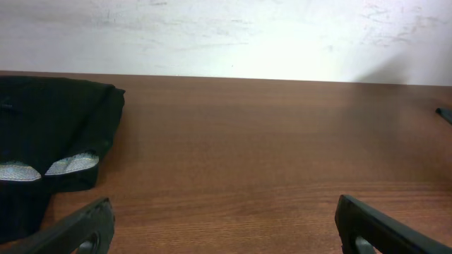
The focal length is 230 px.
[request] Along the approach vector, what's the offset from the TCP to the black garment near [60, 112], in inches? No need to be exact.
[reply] 9 in.
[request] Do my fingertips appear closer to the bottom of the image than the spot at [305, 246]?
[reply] No.
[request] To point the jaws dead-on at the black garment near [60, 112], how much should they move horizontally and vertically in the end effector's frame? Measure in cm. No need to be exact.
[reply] 23 cm left, 5 cm down.
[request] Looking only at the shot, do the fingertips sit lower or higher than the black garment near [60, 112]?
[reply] Lower.
